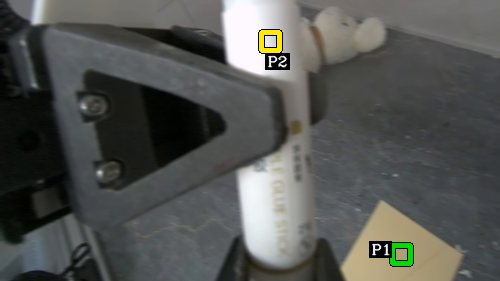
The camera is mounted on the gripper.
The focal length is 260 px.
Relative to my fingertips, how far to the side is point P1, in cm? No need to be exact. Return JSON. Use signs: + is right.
{"right_cm": 16}
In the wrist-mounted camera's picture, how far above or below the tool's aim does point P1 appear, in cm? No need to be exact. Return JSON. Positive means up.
{"up_cm": -23}
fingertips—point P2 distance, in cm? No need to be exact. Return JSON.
{"value_cm": 7}
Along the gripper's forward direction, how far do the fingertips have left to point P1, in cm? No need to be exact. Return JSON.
{"value_cm": 15}
